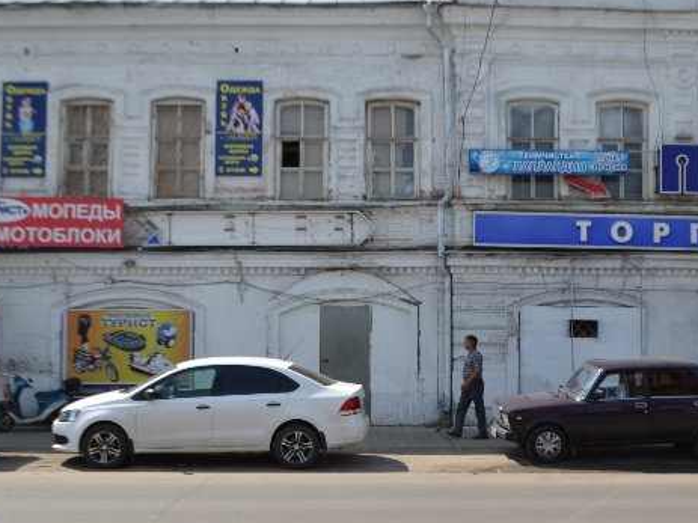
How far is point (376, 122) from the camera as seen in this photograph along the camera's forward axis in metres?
16.6

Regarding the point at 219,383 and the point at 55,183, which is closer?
the point at 219,383

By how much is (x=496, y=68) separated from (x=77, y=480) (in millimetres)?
11033

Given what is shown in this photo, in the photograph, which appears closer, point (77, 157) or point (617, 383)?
point (617, 383)

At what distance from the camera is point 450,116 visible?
16187 millimetres

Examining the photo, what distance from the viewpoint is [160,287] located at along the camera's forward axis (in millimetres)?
16086

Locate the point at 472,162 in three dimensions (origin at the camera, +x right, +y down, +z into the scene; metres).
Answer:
(2.42, -1.94, 15.89)

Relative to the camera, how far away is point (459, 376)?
51.1 feet

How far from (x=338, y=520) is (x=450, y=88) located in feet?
34.6

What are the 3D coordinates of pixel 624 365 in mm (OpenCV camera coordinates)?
(4122, 1554, 11949)

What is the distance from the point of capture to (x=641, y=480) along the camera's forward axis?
34.5 feet

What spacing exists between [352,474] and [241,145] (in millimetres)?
7853

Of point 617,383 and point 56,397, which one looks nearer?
point 617,383

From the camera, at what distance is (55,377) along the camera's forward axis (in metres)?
16.1

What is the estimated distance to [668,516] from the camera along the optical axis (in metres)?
8.04

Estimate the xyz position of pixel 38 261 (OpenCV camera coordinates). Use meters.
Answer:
(-6.15, 0.01, 16.17)

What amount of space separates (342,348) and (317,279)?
1.46m

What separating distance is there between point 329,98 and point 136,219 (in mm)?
4554

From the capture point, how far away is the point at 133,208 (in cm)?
1618

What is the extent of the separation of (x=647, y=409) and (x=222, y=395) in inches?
243

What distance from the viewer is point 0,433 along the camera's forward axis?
1492 centimetres
